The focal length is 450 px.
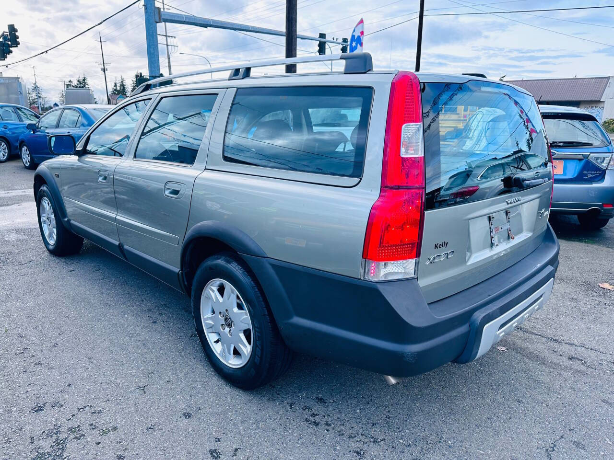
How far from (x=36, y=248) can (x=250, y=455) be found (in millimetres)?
4308

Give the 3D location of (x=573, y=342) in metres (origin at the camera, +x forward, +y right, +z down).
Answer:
(3.20, 1.92, 0.81)

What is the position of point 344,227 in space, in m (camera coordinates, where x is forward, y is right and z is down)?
(1.92, 0.16, -0.01)

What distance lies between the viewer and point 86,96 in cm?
2700

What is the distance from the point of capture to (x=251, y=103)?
256 centimetres

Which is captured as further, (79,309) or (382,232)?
(79,309)

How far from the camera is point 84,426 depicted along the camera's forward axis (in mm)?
2295

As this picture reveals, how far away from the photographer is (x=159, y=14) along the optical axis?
12484 millimetres

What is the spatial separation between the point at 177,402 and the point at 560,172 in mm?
4983

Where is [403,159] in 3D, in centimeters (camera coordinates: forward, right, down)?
(188, 41, -30)

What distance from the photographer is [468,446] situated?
2.18 meters

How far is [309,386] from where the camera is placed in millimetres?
2684

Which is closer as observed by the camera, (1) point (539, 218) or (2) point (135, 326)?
(1) point (539, 218)

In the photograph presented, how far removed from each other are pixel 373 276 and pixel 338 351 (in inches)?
17.2

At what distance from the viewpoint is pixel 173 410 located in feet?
7.97

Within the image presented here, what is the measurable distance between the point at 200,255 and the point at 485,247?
1.68 m

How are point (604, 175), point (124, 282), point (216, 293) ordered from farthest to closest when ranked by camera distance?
point (604, 175)
point (124, 282)
point (216, 293)

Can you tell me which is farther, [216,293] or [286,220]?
[216,293]

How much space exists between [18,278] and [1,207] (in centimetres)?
384

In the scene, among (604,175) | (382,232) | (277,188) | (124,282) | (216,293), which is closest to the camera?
(382,232)

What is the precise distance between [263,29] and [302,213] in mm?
17911

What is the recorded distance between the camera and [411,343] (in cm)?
186

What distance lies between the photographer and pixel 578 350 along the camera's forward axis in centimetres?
310
